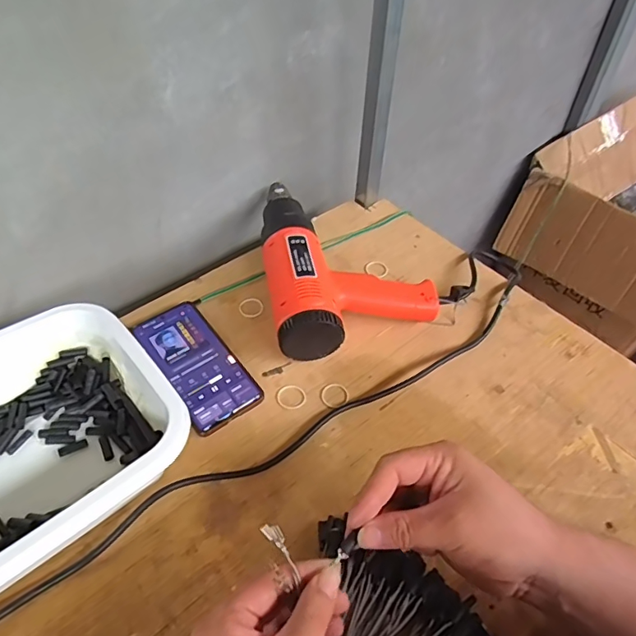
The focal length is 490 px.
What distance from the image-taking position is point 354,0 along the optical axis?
622 mm

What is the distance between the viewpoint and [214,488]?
1.468ft

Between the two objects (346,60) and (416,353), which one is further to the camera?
(346,60)

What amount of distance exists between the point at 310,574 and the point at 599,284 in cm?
111.4

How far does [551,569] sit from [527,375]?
0.250 meters

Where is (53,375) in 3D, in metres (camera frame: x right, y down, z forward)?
(-0.262, 0.057, 0.487)

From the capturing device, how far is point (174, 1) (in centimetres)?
49.0

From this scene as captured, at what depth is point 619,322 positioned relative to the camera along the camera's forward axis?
1184 mm

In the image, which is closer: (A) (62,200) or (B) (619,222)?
(A) (62,200)

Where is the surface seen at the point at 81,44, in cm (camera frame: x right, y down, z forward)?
(-21.9, -25.4, 45.8)

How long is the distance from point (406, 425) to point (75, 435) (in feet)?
1.042

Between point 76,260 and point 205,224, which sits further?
point 205,224

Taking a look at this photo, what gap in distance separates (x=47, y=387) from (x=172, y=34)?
37.8cm

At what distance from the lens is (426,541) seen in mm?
316

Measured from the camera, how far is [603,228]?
3.691ft

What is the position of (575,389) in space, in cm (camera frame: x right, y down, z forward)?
(27.3, 7.6, 52.3)

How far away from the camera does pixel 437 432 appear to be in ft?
1.599

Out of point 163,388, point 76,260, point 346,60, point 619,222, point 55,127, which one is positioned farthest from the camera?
point 619,222

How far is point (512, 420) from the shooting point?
19.55 inches

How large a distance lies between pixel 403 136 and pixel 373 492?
685mm

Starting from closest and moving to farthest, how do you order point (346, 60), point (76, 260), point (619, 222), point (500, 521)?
point (500, 521) < point (76, 260) < point (346, 60) < point (619, 222)

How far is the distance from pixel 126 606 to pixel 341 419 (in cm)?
24.0

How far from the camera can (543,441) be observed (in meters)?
0.484
